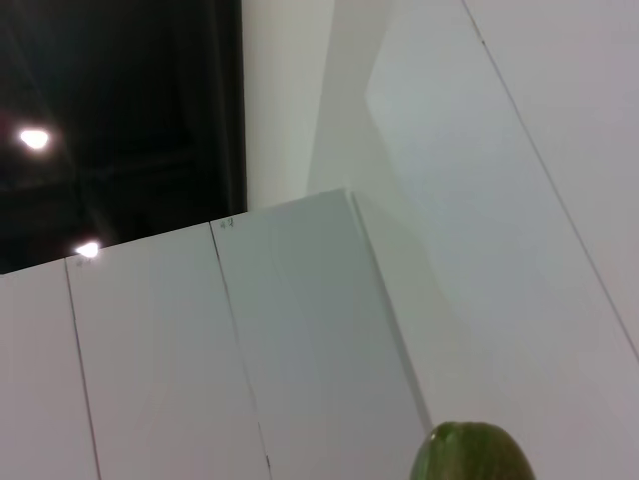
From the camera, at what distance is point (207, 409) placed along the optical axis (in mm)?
1155

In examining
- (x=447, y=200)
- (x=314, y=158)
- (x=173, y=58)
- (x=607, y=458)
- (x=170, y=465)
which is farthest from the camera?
(x=173, y=58)

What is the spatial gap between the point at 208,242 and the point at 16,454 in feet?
1.724

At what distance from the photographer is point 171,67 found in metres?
3.456

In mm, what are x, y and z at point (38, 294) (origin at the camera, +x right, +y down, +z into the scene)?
(-571, 104, 1213)

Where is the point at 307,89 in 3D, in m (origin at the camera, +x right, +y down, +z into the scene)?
(-0.047, -0.379, 1.505)

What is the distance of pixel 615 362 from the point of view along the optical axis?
0.618m

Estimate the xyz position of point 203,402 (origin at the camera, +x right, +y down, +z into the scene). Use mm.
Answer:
(-234, 306, 1159)

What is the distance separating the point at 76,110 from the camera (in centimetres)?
367.5

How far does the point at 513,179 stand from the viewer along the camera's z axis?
716mm

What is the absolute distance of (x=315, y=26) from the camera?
4.383ft

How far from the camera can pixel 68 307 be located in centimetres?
121.0

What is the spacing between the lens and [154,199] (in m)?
4.391

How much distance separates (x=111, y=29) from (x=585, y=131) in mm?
3099

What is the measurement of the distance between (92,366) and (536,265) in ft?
2.824

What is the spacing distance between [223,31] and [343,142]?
1430 mm

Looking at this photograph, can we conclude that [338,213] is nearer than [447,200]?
No

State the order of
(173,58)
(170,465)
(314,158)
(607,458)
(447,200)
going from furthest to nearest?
(173,58)
(314,158)
(170,465)
(447,200)
(607,458)

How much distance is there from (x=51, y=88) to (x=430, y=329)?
3185 mm

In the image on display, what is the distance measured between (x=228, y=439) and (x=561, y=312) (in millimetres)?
701

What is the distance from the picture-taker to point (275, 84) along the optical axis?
188.0 cm

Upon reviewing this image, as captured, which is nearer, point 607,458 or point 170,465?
point 607,458

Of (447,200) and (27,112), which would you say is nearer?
(447,200)
